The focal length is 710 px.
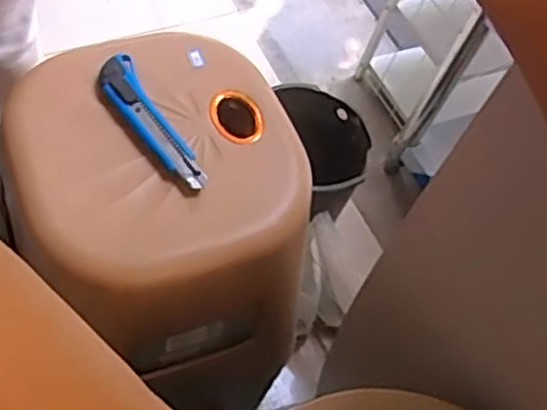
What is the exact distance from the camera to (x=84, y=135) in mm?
633

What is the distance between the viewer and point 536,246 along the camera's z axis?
61.4 centimetres

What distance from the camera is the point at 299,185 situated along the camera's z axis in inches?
25.79

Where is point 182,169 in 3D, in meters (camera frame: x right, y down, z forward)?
(-0.083, -0.032, 0.621)

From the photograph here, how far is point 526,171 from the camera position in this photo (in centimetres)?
60.2

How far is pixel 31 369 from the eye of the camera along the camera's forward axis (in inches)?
11.79

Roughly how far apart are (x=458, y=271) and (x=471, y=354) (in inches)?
2.79

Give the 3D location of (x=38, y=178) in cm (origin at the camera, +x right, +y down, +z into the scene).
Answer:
(-20.7, -2.3, 59.4)

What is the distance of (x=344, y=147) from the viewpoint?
111.0cm

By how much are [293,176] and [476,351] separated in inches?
8.45

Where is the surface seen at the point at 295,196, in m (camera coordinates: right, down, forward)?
(0.016, -0.010, 0.646)

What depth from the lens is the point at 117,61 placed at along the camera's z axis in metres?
0.66

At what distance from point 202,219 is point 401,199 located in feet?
2.86

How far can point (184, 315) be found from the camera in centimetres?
67.3

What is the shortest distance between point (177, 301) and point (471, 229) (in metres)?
0.27

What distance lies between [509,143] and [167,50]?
1.060ft

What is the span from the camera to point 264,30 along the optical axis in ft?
5.09

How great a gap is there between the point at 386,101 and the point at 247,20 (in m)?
0.36
